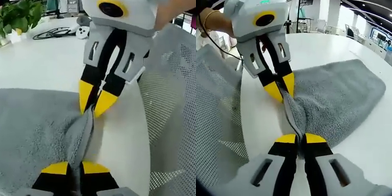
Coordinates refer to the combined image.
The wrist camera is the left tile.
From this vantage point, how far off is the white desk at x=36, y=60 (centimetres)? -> 29.3 centimetres
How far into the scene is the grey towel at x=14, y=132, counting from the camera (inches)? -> 4.7 inches
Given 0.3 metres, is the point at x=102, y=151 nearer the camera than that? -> yes
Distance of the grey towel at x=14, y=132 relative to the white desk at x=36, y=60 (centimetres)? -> 24.9 centimetres
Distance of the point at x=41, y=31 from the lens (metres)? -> 0.613 metres
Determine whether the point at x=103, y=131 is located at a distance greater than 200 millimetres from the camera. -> no
